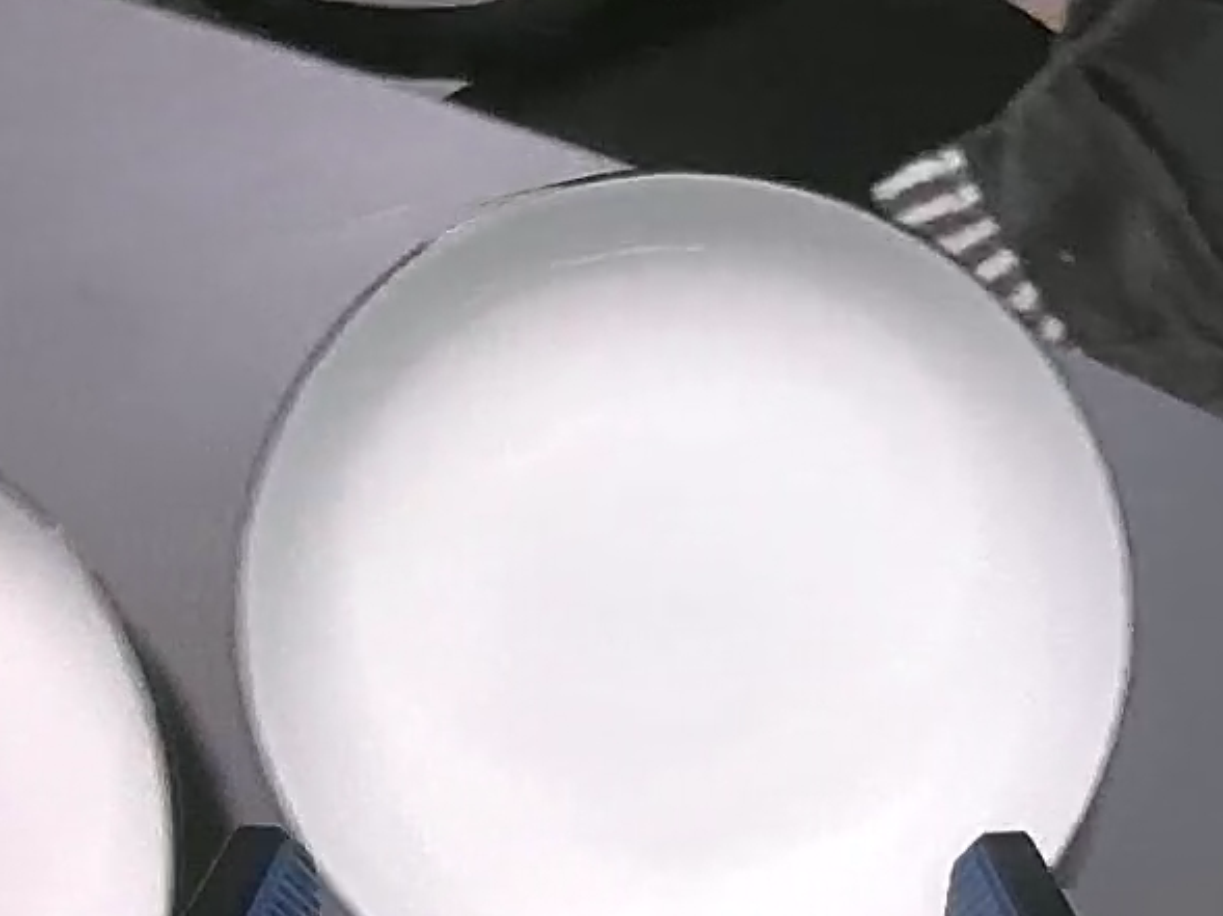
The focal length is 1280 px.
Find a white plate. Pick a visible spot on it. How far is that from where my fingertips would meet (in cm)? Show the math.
Where the fingertips would meet: at (645, 895), depth: about 12.9 cm
White plate: at (682, 568), depth: about 26.0 cm
Ahead = object depth - fingertip depth = 26.0 - 12.9 = 13.1 cm
Right of the fingertips: about 0.8 cm
Down from the fingertips: about -3.1 cm
Straight-line distance = sqrt(ahead^2 + right^2 + down^2) = sqrt(13.1^2 + 0.8^2 + (-3.1)^2) = 13.5 cm
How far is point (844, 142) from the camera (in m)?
0.513
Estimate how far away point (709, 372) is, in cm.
25.8
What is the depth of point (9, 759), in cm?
25.5
